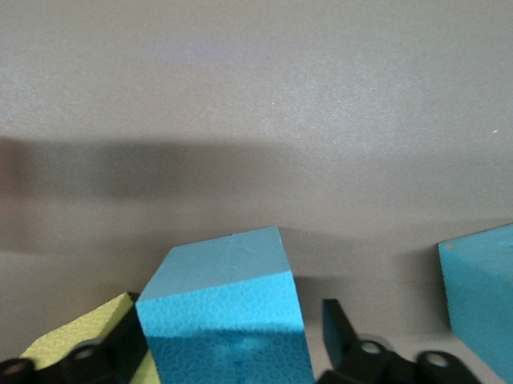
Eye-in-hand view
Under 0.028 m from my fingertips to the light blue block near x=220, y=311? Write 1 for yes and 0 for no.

0

